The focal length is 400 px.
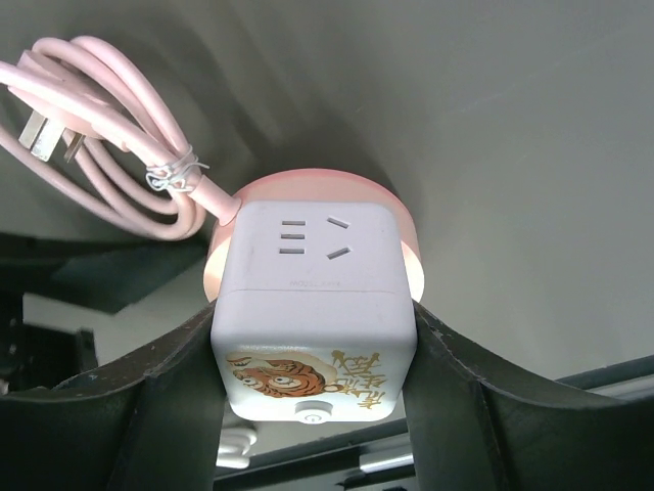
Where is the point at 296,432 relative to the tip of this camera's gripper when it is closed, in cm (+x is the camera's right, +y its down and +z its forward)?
(-1.9, 12.1, 15.8)

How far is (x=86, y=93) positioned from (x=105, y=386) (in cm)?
11.7

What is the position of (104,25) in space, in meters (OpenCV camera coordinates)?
(-0.098, -0.099, 0.175)

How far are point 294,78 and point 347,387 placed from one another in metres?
0.133

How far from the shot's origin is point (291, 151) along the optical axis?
7.66 inches

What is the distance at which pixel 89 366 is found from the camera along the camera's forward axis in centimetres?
21.7

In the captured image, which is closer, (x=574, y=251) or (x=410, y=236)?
(x=410, y=236)

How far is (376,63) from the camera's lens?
6.69 inches

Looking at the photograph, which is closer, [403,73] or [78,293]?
[403,73]

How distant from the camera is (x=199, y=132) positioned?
19.5cm

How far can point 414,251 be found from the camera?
0.541 ft

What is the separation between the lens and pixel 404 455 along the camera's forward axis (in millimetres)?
309

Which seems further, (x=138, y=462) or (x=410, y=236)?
(x=410, y=236)

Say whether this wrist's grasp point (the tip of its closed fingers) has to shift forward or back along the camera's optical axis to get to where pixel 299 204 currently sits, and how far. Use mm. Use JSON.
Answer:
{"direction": "back", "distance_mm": 19}

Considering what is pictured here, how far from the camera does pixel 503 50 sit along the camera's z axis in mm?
162

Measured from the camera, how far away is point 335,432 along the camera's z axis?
0.306m

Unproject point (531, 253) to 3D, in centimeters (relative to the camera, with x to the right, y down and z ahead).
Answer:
(10.6, 0.2, 20.6)

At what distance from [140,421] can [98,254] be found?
16.0cm

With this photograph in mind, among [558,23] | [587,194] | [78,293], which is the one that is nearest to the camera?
[558,23]

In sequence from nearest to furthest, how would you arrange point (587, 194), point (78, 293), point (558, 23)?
point (558, 23)
point (587, 194)
point (78, 293)

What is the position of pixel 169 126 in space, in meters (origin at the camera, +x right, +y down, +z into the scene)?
(-0.058, -0.045, 0.146)

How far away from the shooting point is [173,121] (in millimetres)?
148

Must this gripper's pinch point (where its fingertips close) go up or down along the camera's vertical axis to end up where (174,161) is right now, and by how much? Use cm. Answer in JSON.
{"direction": "up", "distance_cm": 5.3}

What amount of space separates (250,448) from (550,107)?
316 millimetres

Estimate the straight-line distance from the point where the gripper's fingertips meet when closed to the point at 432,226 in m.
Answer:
0.087

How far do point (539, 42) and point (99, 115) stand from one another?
6.63 inches

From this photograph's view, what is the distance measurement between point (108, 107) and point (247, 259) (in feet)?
0.265
